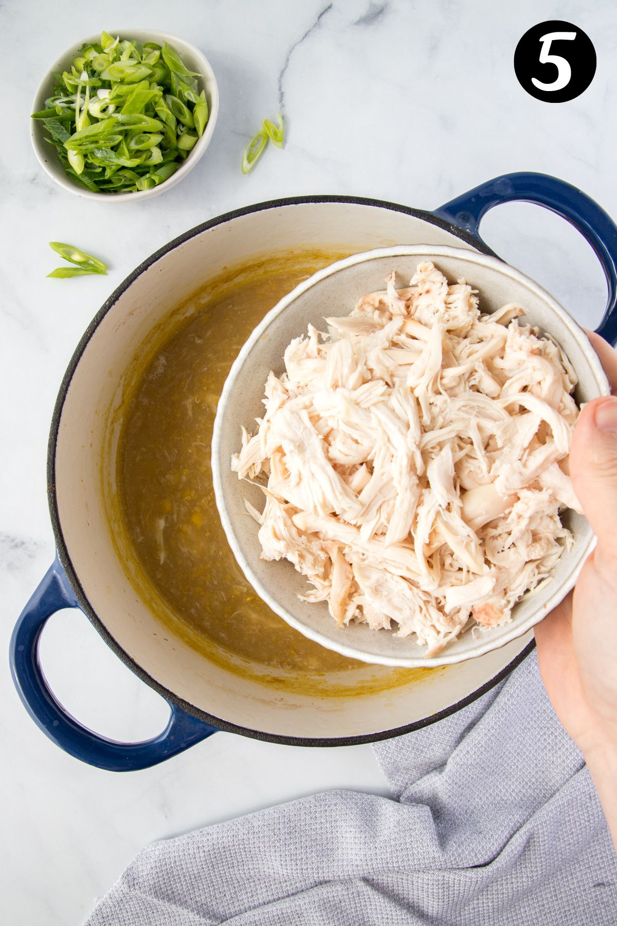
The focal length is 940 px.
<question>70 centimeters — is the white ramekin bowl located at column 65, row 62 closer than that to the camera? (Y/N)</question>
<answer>Y</answer>
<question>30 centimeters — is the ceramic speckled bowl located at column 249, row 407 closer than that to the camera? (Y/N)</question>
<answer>N</answer>
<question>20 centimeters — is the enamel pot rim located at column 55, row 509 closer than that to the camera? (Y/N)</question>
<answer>N</answer>
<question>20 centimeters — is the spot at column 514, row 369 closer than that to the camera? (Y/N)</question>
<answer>N</answer>
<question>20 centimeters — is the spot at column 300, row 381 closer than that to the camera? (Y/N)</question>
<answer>N</answer>
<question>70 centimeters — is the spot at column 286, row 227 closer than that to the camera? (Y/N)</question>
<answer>Y</answer>
